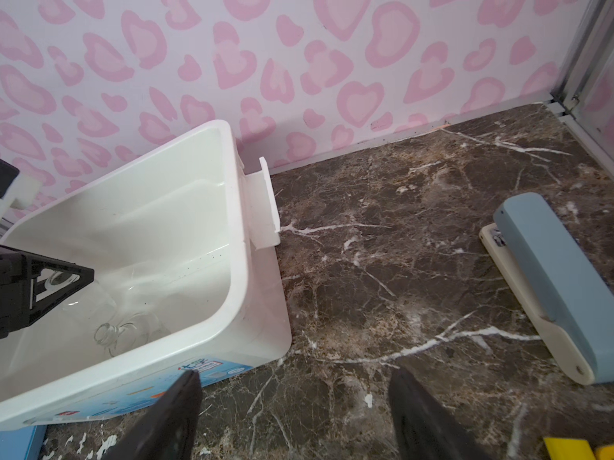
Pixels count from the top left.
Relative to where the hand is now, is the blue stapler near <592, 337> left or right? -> right
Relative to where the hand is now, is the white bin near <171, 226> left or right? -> left
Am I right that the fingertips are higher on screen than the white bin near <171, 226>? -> no
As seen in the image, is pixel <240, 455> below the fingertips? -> yes
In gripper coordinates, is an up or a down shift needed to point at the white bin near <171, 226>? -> down
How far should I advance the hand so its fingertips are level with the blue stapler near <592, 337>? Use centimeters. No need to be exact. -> 8cm
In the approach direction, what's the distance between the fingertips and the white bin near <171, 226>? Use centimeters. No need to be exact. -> 29cm
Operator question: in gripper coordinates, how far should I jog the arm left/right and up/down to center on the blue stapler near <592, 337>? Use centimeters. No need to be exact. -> 22cm right / 6cm down
